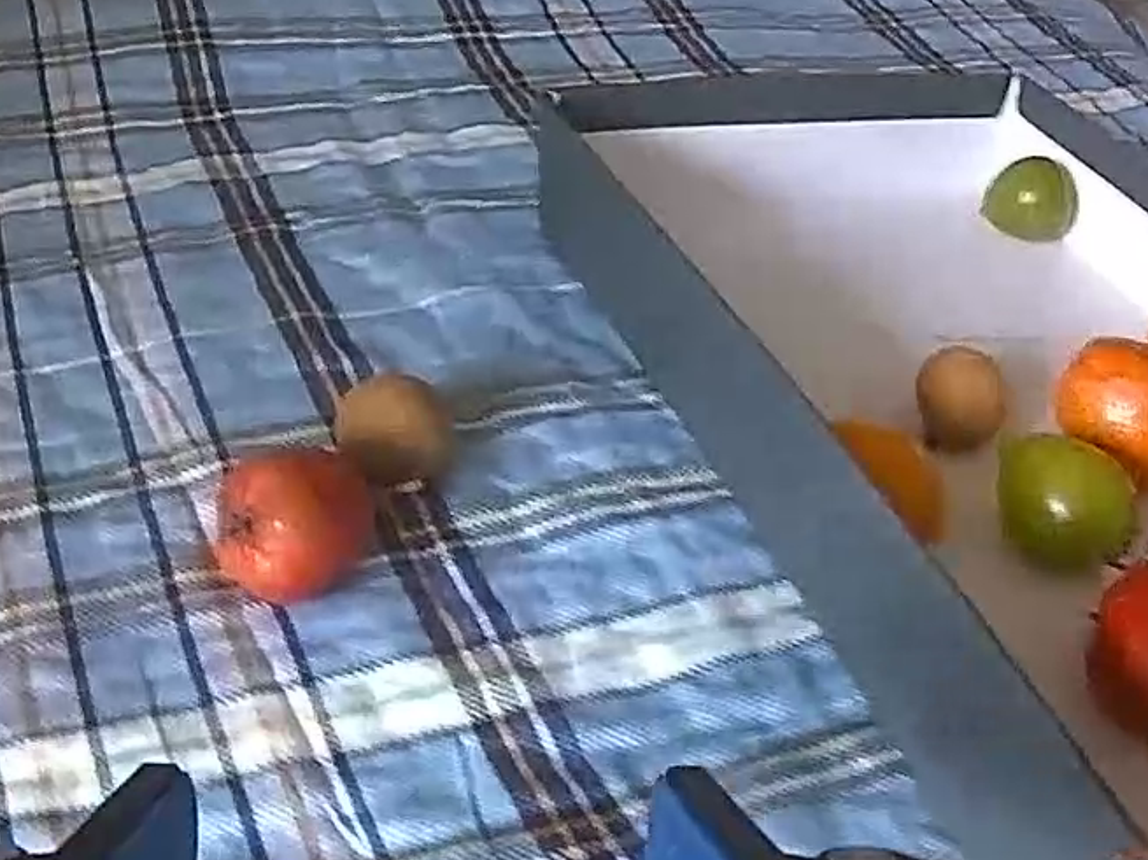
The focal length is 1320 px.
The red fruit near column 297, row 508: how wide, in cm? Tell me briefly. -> The red fruit near column 297, row 508 is roughly 2.9 centimeters across.
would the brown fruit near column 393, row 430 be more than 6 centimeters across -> No.
